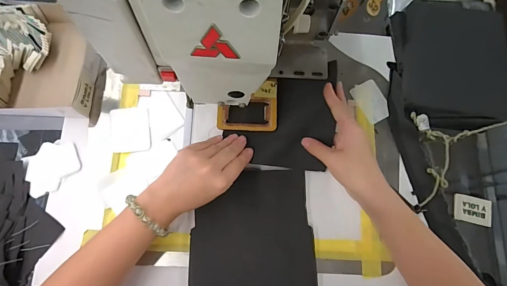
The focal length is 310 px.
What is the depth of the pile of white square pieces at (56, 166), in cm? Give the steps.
Edges: (25, 178), (80, 157)
Physical span ≈ 7.9 cm
Span in the image = √((80 − 25)² + (178 − 157)²) = 59 px
Distance from the camera = focal length × physical span ÷ span in the image = 310 × 7.9 ÷ 59 = 41.5 cm
